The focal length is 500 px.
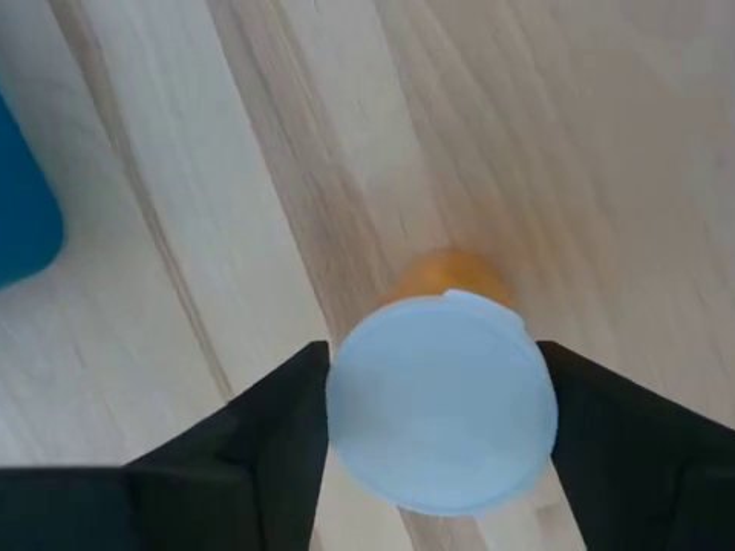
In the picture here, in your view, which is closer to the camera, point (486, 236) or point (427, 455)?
point (427, 455)

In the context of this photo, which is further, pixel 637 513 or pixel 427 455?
pixel 427 455

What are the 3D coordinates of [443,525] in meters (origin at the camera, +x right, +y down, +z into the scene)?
(0.028, 0.092, 0.178)

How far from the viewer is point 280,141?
0.156 m

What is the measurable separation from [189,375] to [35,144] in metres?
0.093

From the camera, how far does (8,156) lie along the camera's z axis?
160 millimetres

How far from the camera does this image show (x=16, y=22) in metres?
0.161

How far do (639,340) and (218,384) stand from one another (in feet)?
0.470

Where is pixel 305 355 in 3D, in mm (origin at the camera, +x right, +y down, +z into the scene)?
(-12, 16, 99)

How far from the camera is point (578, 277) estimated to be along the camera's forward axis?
14.9 cm

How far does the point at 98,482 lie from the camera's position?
36mm

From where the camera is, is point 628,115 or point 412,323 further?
point 628,115

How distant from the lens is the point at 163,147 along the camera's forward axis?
0.535 ft

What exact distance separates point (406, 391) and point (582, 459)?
0.110 ft

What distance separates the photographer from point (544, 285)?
152mm

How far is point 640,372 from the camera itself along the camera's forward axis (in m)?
0.153

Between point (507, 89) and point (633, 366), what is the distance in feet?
0.310

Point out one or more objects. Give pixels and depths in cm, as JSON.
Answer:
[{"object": "white round cap", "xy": [441, 401], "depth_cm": 9.5}]
